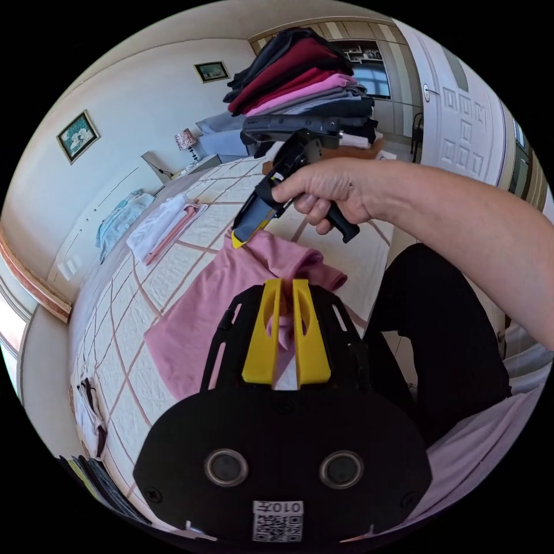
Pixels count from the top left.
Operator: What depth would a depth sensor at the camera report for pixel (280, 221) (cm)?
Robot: Its depth is about 33.1 centimeters.
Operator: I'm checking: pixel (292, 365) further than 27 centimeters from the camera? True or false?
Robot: False.
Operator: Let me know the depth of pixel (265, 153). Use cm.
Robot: It's roughly 41.3 centimeters from the lens.
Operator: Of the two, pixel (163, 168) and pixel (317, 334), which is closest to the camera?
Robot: Pixel (317, 334) is closer to the camera.
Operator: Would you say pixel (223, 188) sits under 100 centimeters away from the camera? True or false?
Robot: True.
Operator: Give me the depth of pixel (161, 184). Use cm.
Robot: Estimated at 139.3 centimeters.
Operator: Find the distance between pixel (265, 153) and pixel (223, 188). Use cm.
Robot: Looks like 23.7 centimeters.
